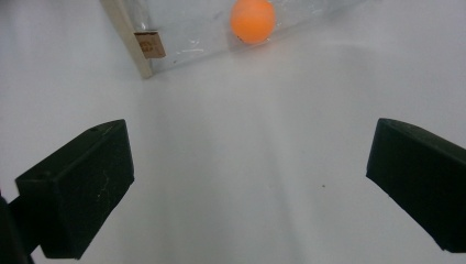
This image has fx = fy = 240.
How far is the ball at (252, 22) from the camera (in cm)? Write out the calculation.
True size ≈ 3.9 cm
Edge pixels: (230, 22), (275, 22)
Apparent size = 275 − 230 = 45 px
Depth = focal length × true size / apparent size = 240 × 3.9 / 45 = 20.8 cm
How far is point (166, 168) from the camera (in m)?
0.221
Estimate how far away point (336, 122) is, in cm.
21.8
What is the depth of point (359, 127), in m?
0.216
